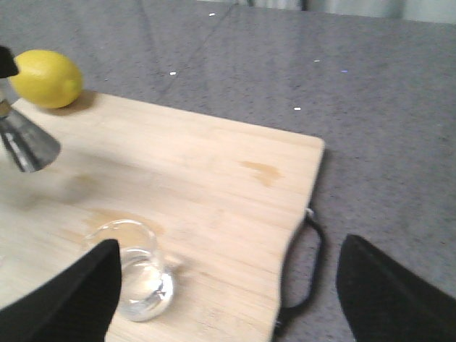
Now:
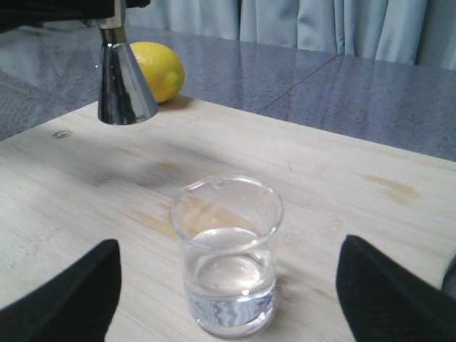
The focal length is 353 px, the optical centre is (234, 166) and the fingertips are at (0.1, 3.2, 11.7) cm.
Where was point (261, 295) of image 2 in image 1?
[162, 288]
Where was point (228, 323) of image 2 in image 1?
[142, 312]
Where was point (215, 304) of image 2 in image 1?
[131, 302]
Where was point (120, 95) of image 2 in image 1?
[24, 151]
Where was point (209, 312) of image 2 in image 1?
[129, 308]
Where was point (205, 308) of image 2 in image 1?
[125, 306]
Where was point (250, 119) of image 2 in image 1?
[150, 112]
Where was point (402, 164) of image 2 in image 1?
[272, 145]
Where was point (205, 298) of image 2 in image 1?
[124, 300]
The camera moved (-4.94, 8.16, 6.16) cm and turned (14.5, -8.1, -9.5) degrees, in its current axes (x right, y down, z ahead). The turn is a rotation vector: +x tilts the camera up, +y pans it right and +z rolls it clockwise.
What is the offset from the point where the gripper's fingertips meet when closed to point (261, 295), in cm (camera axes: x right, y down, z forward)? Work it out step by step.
Same point in image 1: (162, 288)
Lens distortion: small
With the camera's turn undone = (162, 288) rotated by (-14.5, 8.1, 9.5) degrees = (178, 384)
Parallax in y = 384 − 295 = 89 px
Pixels from centre = 384 − 166 = 218 px
Depth = (focal length × move down − pixels from centre × move ahead) ÷ parallax = (353 × 8.16 − 218 × 6.16) ÷ 89 = (2880.48 − 1342.88) ÷ 89 = 1537.6 ÷ 89 = 17.3 cm
Right of the camera = (x − centre x) × depth ÷ focal length = (261 − 234) × 17.3 ÷ 353 = 1.3 cm
Down from the camera = (y − centre y) × depth ÷ focal length = (295 − 166) × 17.3 ÷ 353 = 6.3 cm
Offset = (right, down, depth) − fingertips = (1.3, 6.3, 17.3) − (0.1, 3.2, 11.7) = (1.2, 3.1, 5.6) cm
Would the fingertips close on that exact spot? no
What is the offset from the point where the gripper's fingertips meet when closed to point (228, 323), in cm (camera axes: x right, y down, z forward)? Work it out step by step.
Same point in image 1: (142, 312)
Lens distortion: small
With the camera's turn undone = (142, 312) rotated by (-14.5, 8.1, 9.5) degrees = (151, 407)
Parallax in y = 407 − 323 = 84 px
Pixels from centre = 407 − 166 = 241 px
Depth = (focal length × move down − pixels from centre × move ahead) ÷ parallax = (353 × 8.16 − 241 × 6.16) ÷ 84 = (2880.48 − 1484.56) ÷ 84 = 1395.92 ÷ 84 = 16.6 cm
Right of the camera = (x − centre x) × depth ÷ focal length = (228 − 234) × 16.6 ÷ 353 = -0.3 cm
Down from the camera = (y − centre y) × depth ÷ focal length = (323 − 166) × 16.6 ÷ 353 = 7.4 cm
Offset = (right, down, depth) − fingertips = (-0.3, 7.4, 16.6) − (0.1, 3.2, 11.7) = (-0.4, 4.2, 4.9) cm
Would the fingertips close on that exact spot? no
